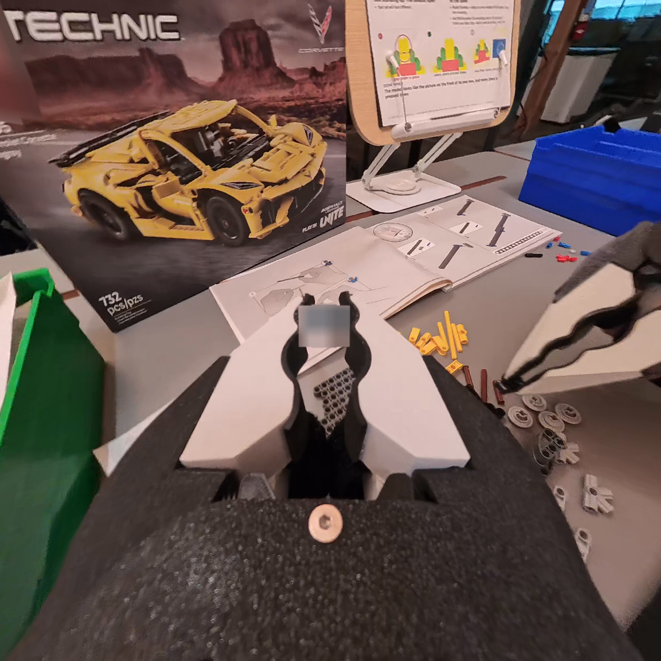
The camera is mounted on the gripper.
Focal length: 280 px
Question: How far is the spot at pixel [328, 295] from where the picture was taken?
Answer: 34.8 centimetres

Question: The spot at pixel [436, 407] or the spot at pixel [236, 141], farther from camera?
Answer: the spot at pixel [236, 141]

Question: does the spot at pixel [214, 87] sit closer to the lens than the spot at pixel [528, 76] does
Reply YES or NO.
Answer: YES

